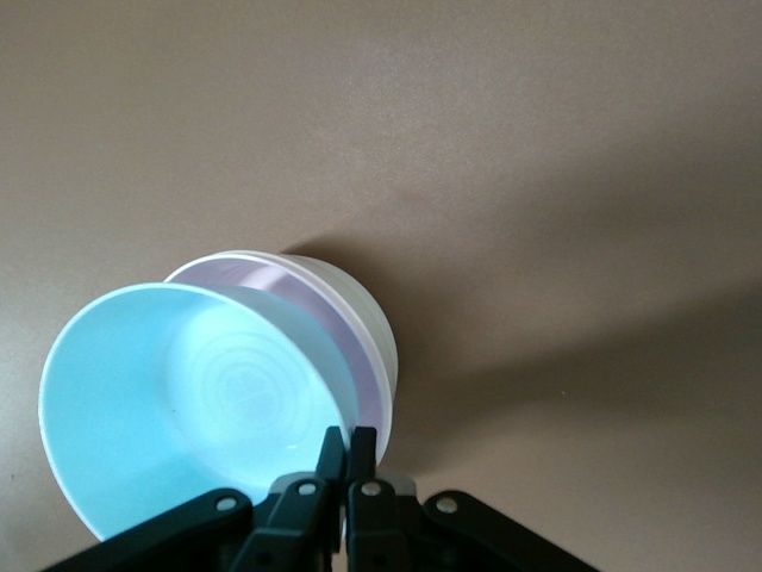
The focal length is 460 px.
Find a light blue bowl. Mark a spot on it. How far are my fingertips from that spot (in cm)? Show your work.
Where the fingertips would meet: pixel (353, 455), depth ≈ 16.4 cm
Light blue bowl: pixel (181, 392), depth ≈ 19.5 cm
Forward = object depth - fingertip depth = 19.5 - 16.4 = 3.1 cm
Right of the fingertips ≈ -7.5 cm
Down from the fingertips ≈ -1.5 cm
Straight-line distance = sqrt(forward^2 + right^2 + down^2) = sqrt(3.1^2 + (-7.5)^2 + (-1.5)^2) = 8.3 cm
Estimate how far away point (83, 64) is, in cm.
24.4
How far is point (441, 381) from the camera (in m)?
0.217
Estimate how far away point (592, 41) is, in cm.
16.4
